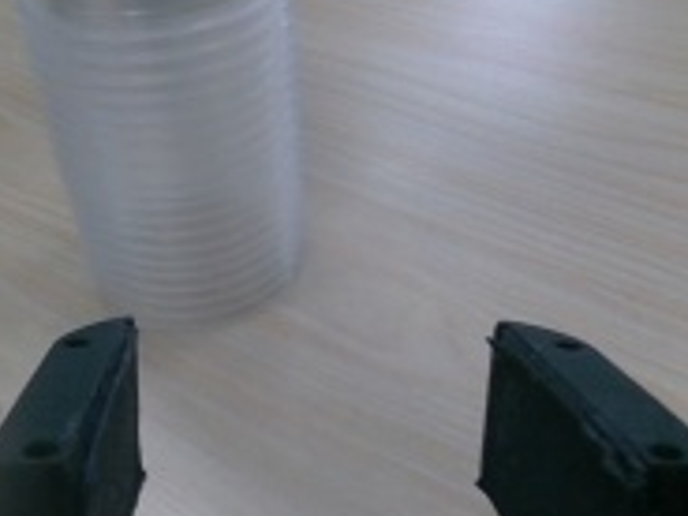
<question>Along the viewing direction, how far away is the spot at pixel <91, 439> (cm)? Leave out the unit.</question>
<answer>7.5</answer>
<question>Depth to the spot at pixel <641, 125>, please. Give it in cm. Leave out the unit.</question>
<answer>32.1</answer>
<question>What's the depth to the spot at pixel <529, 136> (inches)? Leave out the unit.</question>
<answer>12.5</answer>
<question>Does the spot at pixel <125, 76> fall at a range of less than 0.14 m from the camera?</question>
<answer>no</answer>
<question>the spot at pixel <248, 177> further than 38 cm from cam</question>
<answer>no</answer>
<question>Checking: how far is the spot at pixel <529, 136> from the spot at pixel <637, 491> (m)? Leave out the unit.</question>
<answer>0.255</answer>
